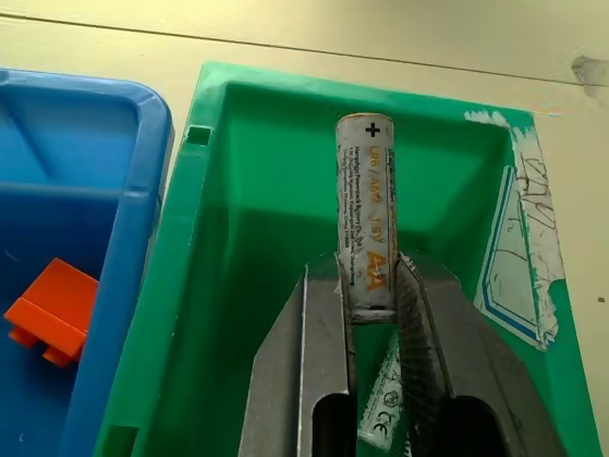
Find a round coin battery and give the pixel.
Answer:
round coin battery not visible
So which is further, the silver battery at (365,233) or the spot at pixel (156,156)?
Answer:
the spot at pixel (156,156)
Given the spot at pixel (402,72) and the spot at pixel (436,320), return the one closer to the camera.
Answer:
the spot at pixel (436,320)
